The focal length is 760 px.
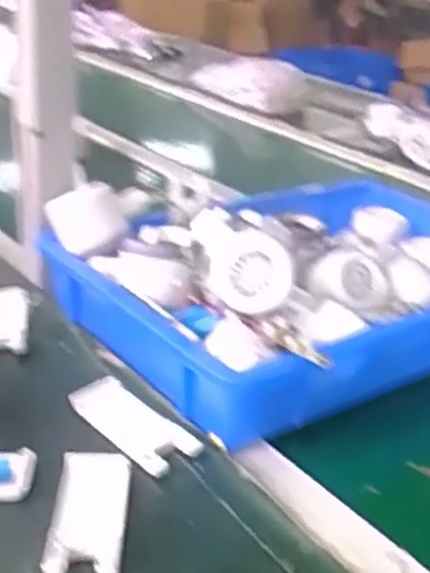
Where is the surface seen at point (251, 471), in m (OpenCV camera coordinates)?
(0.026, 0.129, 0.520)

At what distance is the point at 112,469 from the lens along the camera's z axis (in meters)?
0.485

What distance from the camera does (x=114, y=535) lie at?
17.23 inches

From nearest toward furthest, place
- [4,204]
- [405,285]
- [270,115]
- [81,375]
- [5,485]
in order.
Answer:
[5,485] → [81,375] → [405,285] → [270,115] → [4,204]

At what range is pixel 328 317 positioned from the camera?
0.590m

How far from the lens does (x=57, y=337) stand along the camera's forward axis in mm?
635

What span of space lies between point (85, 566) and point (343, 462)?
36.7 cm

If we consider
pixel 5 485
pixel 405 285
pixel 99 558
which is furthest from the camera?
pixel 405 285

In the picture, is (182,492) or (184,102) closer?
(182,492)

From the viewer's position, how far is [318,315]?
586 mm

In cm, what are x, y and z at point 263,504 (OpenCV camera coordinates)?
(3.1, 13.9, 47.4)

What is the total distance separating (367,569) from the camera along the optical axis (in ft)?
1.441

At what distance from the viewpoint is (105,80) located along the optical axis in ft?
5.527

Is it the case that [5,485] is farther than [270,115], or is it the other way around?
[270,115]

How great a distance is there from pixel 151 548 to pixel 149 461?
2.82 inches

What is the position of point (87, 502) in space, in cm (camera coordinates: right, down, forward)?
(-7.9, 13.3, 45.9)

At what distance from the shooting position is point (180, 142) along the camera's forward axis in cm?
170.4

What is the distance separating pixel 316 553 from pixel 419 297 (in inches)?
11.35

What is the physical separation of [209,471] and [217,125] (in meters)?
1.180

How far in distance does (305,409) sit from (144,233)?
19.7cm

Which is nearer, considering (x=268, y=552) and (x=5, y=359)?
(x=268, y=552)

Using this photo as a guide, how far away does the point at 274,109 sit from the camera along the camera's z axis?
1.520 m

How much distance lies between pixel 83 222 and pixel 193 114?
103.7 cm
